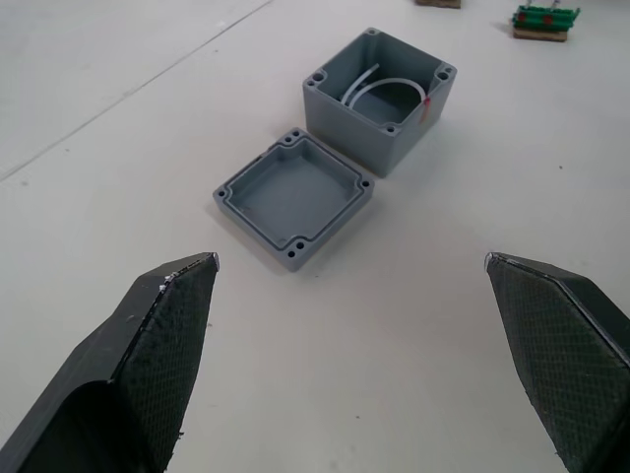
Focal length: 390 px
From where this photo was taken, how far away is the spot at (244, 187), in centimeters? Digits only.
25.2

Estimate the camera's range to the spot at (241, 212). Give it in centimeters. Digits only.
24.7

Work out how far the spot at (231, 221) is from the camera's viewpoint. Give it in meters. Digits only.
0.245

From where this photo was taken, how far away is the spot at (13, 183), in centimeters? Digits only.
26.4

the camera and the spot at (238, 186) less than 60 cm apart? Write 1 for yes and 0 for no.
1

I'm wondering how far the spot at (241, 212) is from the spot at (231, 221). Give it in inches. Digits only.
0.3

